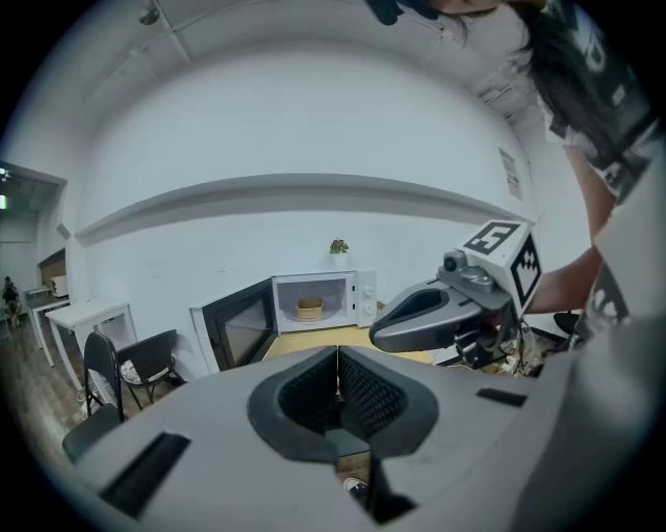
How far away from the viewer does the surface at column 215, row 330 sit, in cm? 25.4cm
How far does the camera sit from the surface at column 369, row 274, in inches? 24.8in
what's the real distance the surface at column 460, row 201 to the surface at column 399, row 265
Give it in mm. 782mm
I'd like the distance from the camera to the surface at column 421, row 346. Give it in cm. 12.6cm
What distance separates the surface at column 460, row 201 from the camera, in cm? 101.8cm
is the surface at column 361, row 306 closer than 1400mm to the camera yes
